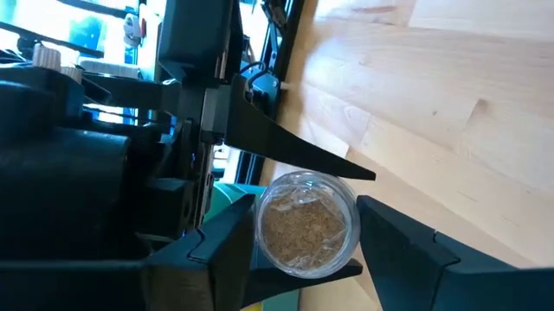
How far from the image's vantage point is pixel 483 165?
22.4 cm

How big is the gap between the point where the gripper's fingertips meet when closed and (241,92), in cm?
5.3

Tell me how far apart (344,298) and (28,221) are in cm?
36.5

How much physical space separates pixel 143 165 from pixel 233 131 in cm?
3.6

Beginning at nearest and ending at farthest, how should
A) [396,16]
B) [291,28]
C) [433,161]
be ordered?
[433,161] < [396,16] < [291,28]

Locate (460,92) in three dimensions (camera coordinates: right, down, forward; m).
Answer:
(0.156, -0.057, 0.238)

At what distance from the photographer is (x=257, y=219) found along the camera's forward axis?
0.333 feet

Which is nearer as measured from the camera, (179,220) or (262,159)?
(179,220)

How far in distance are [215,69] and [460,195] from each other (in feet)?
0.746

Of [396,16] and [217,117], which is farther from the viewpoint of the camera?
[396,16]

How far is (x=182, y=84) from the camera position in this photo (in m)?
0.128

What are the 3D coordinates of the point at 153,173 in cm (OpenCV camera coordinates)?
(-4.7, 0.6, 10.4)

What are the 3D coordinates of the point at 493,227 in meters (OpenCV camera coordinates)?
(0.167, 0.054, 0.216)

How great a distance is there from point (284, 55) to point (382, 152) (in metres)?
0.248

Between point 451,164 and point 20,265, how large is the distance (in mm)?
279

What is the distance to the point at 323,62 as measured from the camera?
0.396 m

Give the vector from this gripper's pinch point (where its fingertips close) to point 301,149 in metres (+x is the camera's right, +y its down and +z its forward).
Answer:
(0.000, -0.023, 0.015)

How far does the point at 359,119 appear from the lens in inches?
13.26

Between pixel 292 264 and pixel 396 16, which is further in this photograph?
pixel 396 16

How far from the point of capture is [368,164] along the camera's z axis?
0.324 meters

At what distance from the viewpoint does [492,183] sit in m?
0.218

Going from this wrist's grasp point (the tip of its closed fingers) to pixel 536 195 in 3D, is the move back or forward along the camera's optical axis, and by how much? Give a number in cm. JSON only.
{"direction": "forward", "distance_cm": 8.6}

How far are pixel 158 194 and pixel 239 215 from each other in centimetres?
3.5

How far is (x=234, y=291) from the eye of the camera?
0.252 feet

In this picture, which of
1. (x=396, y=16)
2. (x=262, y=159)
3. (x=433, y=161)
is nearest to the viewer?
(x=433, y=161)

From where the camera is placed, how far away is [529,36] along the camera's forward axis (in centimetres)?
20.0

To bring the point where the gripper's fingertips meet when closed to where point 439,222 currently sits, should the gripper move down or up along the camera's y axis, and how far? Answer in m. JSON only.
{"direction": "down", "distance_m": 0.039}
